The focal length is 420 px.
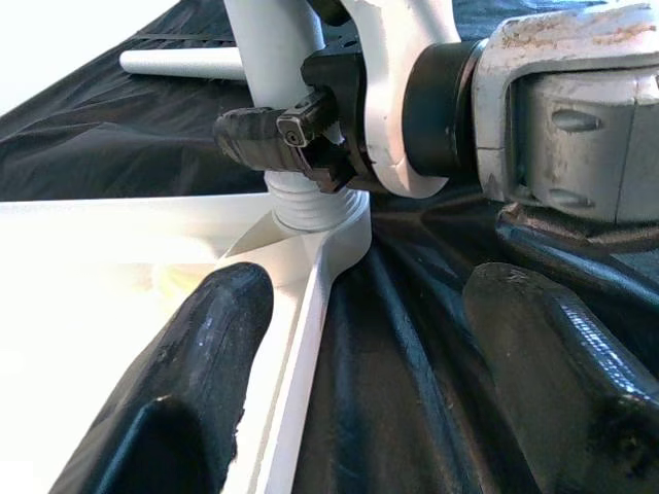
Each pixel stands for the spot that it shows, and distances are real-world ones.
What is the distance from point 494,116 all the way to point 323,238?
0.105 meters

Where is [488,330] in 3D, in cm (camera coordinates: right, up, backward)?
(3.4, -1.9, -9.2)

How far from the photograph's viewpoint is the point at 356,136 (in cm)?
14.1

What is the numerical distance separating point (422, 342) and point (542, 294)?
0.113 m

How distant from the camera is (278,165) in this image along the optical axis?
0.162 m

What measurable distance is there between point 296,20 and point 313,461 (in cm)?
16.4

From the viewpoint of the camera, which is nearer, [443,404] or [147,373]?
[147,373]

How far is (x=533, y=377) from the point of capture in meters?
0.072

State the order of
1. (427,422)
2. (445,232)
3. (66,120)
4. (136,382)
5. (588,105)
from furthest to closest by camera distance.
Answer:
1. (66,120)
2. (445,232)
3. (427,422)
4. (588,105)
5. (136,382)

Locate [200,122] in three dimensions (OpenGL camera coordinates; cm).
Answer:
(-10.7, 9.9, -34.1)

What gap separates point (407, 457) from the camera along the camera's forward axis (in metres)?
0.152

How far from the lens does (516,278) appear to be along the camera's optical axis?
0.268 ft

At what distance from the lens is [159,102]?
38.7cm

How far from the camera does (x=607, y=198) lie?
99 mm

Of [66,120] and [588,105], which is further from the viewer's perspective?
[66,120]

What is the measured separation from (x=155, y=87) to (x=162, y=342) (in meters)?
0.415

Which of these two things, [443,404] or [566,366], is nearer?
[566,366]

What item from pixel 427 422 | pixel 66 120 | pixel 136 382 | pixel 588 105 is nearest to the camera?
pixel 136 382

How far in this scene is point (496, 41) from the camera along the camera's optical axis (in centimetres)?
10.8

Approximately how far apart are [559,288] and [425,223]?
0.153m

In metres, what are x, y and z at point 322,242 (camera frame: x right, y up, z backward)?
(-0.004, 0.001, -0.197)

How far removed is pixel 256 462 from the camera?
0.153m

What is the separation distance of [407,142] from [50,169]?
301 millimetres
